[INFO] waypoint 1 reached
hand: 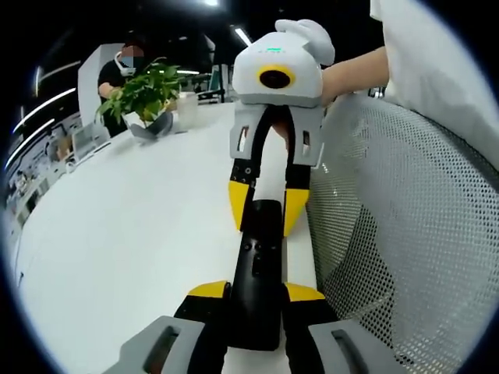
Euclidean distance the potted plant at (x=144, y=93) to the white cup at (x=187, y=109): 7in.
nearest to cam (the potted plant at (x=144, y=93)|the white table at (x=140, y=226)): The white table.
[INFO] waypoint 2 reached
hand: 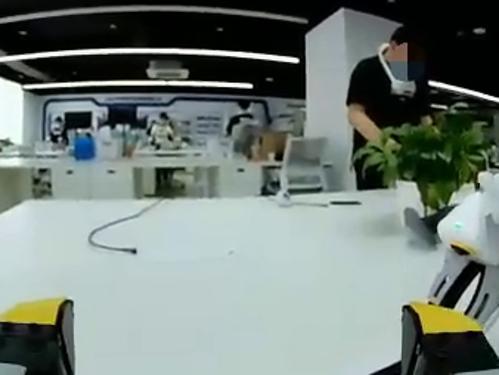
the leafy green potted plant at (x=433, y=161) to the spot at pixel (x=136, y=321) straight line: 27in.
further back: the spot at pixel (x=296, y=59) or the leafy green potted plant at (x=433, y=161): The spot at pixel (x=296, y=59).
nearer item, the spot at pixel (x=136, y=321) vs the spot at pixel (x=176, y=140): The spot at pixel (x=136, y=321).
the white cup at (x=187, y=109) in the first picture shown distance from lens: 19in.
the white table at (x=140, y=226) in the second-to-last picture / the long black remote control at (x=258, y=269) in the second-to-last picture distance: 7in.
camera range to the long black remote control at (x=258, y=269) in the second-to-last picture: 5in.
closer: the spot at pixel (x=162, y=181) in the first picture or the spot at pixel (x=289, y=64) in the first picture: The spot at pixel (x=289, y=64) in the first picture.
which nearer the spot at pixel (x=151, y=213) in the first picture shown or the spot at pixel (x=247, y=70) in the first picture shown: The spot at pixel (x=247, y=70) in the first picture shown.
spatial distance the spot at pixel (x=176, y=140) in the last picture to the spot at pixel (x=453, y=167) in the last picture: 168in.
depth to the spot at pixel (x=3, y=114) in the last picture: 153in.
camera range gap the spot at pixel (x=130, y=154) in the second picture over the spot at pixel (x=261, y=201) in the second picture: 85in.
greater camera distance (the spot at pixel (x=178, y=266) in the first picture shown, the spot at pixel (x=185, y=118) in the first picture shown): The spot at pixel (x=185, y=118) in the first picture shown.
